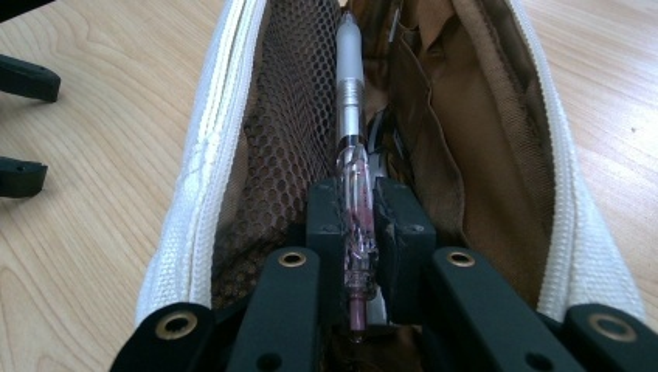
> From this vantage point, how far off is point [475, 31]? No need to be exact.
Roughly 10 cm.
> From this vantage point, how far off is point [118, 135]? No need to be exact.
Roughly 22 cm.
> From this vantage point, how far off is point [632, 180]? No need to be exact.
Roughly 18 cm.
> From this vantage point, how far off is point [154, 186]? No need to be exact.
Roughly 20 cm.
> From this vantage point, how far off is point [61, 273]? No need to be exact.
Roughly 17 cm.
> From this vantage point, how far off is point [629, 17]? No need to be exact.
Roughly 26 cm.
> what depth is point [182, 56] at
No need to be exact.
Roughly 27 cm from the viewpoint.
